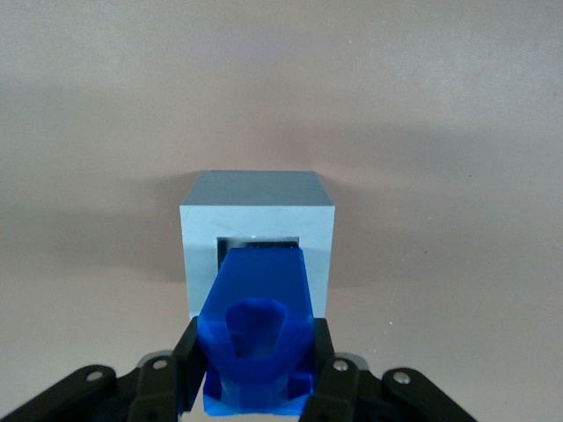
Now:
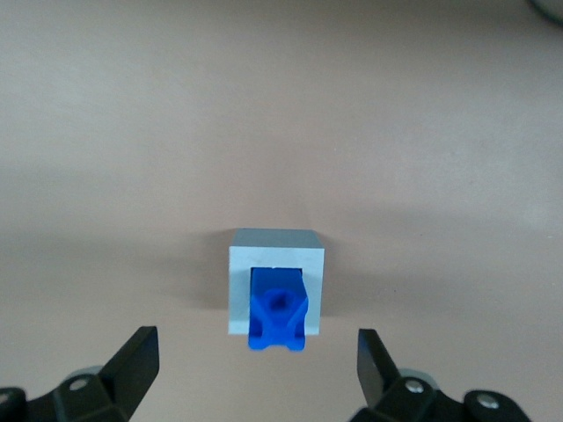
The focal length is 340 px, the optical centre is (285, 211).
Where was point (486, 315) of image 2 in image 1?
[541, 278]
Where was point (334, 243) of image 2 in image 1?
[347, 189]
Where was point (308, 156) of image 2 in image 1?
[307, 52]
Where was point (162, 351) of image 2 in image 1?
[115, 334]
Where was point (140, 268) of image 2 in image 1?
[65, 231]
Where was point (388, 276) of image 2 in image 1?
[419, 233]
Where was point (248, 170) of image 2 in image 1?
[212, 77]
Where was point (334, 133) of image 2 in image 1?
[351, 11]
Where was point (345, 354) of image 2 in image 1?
[355, 330]
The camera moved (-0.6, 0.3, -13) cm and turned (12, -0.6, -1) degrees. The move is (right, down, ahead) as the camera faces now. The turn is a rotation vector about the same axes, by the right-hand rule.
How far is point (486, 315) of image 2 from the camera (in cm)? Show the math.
In image 1: (541, 278)
Lens distortion: small
Without the rotation = (541, 278) rotated by (-12, 0.6, 1) degrees = (563, 362)
Shift in x = 563 - 486 = 77 px
Pixels from centre = 563 - 285 = 278 px
Depth = (focal length · move right - pixels from centre · move ahead) / shift = (340 · (-0.6) - 278 · (-13)) / 77 = (-204 - (-3614)) / 77 = 3410 / 77 = 44.3 cm
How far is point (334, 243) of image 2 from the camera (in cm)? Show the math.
In image 1: (347, 189)
Lens distortion: small
Without the rotation = (347, 189) rotated by (-12, 0.6, 1) degrees = (351, 262)
Shift in y = 262 - 243 = 19 px
Pixels from centre = 262 - 211 = 51 px
Depth = (focal length · move down - pixels from centre · move ahead) / shift = (340 · 0.3 - 51 · (-13)) / 19 = (102 - (-663)) / 19 = 765 / 19 = 40.3 cm
